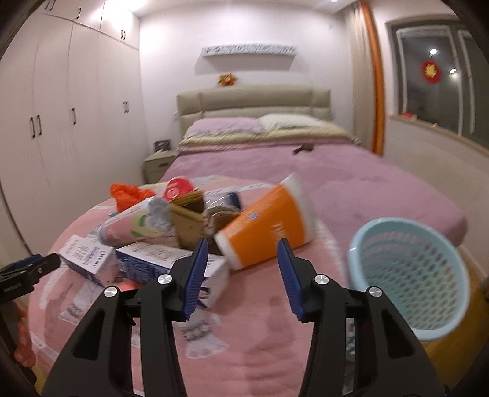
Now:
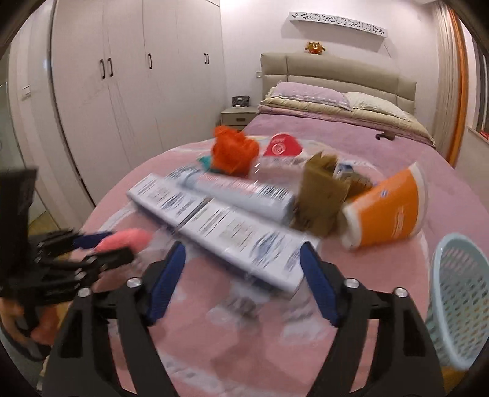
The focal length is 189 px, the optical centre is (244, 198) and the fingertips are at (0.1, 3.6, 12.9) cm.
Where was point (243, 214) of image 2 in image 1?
[143, 255]
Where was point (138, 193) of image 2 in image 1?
[66, 252]
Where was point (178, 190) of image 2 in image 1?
[95, 245]
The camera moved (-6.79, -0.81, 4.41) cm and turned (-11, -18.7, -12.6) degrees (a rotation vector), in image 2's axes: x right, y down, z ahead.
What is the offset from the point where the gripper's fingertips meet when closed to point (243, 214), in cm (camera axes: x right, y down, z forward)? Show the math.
In image 1: (143, 255)
Lens distortion: too large to triangulate
Estimated depth ≈ 20.2 cm
Right of the camera = (x − centre x) × depth / focal length = (243 − 244) × 20.2 / 189 = -0.1 cm
Down from the camera = (y − centre y) × depth / focal length = (214 − 198) × 20.2 / 189 = 1.7 cm
Offset = (right, down, depth) − fingertips = (-0.1, 1.7, 20.2) − (0.1, 3.6, 12.9) = (-0.2, -1.9, 7.3) cm
Between the fingers? no
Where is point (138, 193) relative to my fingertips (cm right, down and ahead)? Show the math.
In image 1: (66, 252)
Lens distortion: too large to triangulate
Estimated depth ≈ 25.2 cm
Right of the camera ≈ -16.0 cm
Down from the camera ≈ -0.8 cm
Offset = (right, down, depth) − fingertips = (-16.0, -0.8, 25.2) − (0.1, 3.6, 12.9) = (-16.1, -4.4, 12.3) cm
Between the fingers? no
